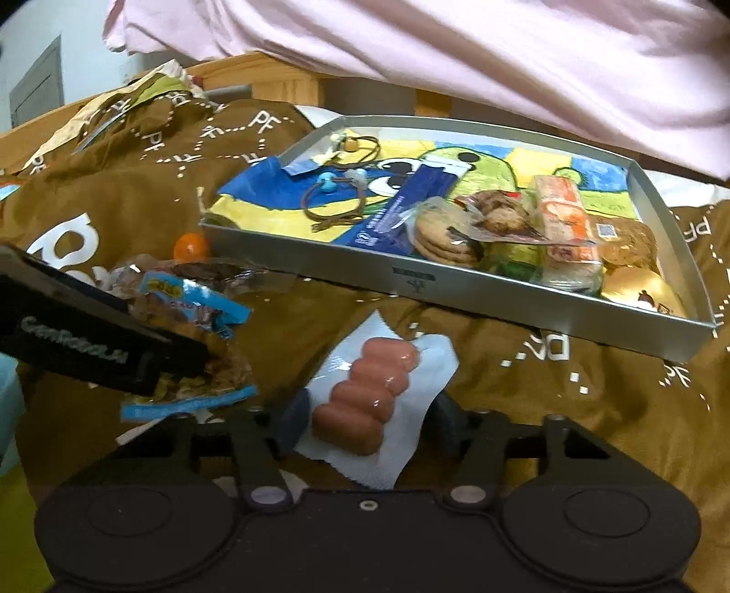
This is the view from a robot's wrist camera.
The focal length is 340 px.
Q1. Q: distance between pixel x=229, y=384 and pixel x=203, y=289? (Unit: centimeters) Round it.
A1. Straight line: 7cm.

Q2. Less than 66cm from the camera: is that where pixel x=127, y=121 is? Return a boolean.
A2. true

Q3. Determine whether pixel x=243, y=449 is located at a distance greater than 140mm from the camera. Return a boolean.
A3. false

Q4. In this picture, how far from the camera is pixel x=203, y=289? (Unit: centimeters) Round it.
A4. Roughly 19cm from the viewpoint.

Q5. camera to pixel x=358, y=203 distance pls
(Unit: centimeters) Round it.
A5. Roughly 27cm.

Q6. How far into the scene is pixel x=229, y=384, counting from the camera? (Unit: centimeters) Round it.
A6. Approximately 16cm.

